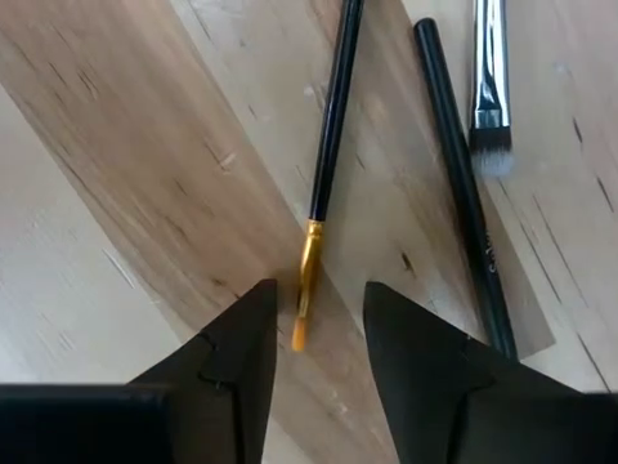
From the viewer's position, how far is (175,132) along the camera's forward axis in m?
0.09

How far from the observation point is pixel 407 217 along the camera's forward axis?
0.10 metres

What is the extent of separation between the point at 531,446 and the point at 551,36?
0.08 m

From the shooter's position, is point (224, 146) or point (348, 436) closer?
point (224, 146)

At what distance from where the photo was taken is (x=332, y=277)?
10.0 cm

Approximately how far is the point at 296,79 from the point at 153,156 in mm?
36

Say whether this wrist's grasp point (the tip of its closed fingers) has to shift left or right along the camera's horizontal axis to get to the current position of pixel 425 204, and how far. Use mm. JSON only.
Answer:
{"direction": "right", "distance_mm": 22}

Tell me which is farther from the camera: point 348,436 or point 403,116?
point 348,436

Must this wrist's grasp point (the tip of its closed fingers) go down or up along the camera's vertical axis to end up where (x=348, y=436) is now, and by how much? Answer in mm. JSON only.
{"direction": "down", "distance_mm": 35}

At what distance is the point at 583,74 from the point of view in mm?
90

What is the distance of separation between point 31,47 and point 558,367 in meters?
0.14

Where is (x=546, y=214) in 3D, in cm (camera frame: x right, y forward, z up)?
(5.4, 9.8, 0.4)

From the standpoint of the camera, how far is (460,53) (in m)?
0.09

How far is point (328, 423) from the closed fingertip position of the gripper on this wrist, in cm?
3.1

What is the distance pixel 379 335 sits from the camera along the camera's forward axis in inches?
3.67

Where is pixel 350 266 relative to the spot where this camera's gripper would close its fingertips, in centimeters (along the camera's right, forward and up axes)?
(0.6, -1.0, 1.2)

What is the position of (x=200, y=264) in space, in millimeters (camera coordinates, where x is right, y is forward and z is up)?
(-26, 98, -8)

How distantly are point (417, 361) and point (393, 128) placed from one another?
0.160 ft

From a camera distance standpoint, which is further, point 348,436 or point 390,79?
point 348,436

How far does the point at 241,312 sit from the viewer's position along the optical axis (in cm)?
8.4

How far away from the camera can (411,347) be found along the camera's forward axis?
76 mm

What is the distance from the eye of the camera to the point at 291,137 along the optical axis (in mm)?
91

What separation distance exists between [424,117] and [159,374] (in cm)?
7.3

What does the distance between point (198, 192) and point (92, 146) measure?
26mm

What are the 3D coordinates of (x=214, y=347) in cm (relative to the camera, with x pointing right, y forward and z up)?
(-1.6, 6.9, -1.9)
